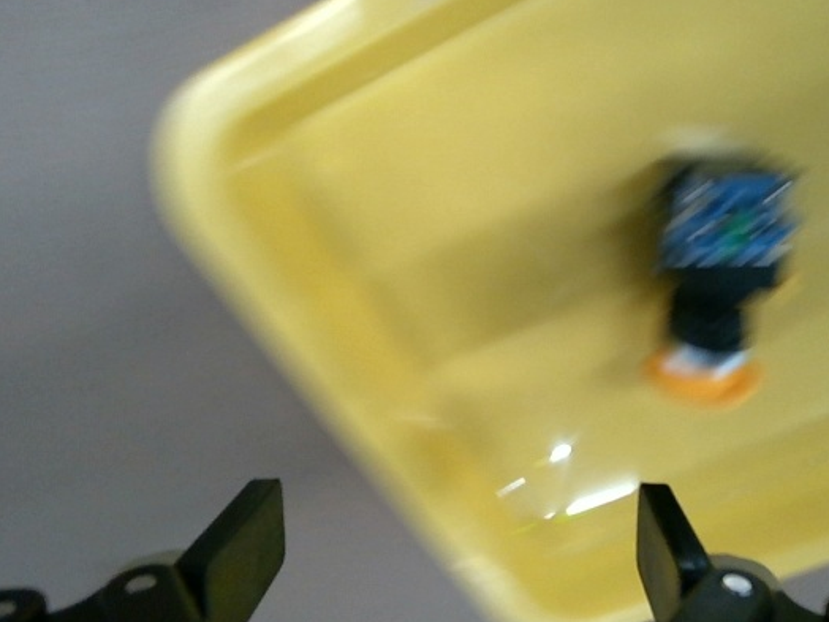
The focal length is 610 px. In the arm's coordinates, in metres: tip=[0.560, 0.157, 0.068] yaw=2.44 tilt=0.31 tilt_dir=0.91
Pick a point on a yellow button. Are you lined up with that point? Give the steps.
Yellow button: pixel (720, 288)
Spot straight below the gripper: (474, 349)
Offset right in the picture ≈ 0.080 m
Offset up in the picture ≈ 0.037 m
Picture right, in the arm's axes = (cos(yaw), sin(yaw)) = (cos(2.44), sin(2.44)) = (-0.764, 0.645)
Picture up, in the arm's axes = (-sin(yaw), cos(yaw)) = (-0.645, -0.764)
Move = offset right × picture right + offset up × picture up = 0.080 × (-0.764, 0.645) + 0.037 × (-0.645, -0.764) = (-0.085, 0.023) m
Target = tip + move = (0.560, 0.157) + (-0.085, 0.023) = (0.475, 0.180) m
Length of the move = √((-0.085)² + 0.023²) = 0.088 m
Lined up (within 0.02 m)? 0.088 ≥ 0.02, so no
